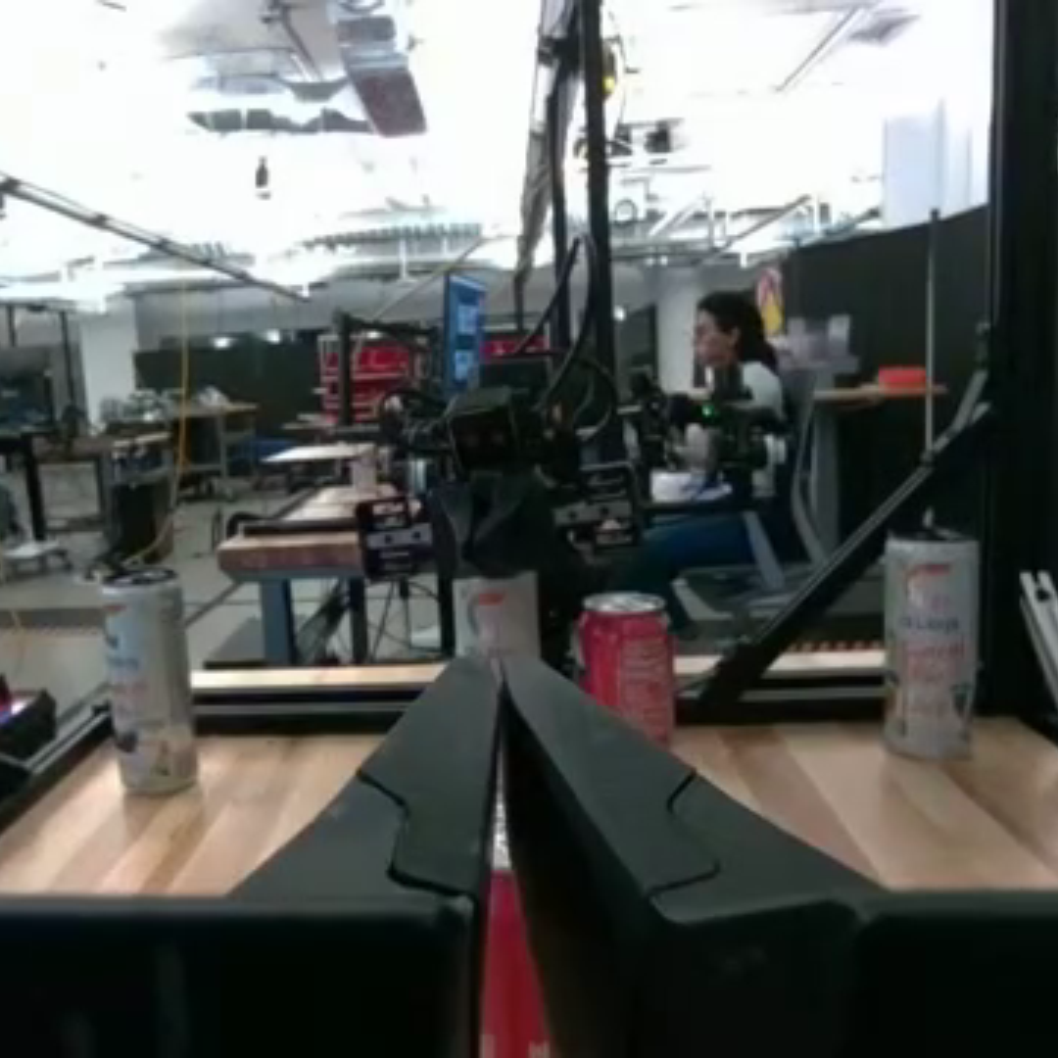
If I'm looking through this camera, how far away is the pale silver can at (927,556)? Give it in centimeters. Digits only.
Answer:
63
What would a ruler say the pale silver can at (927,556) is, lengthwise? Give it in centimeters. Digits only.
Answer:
16
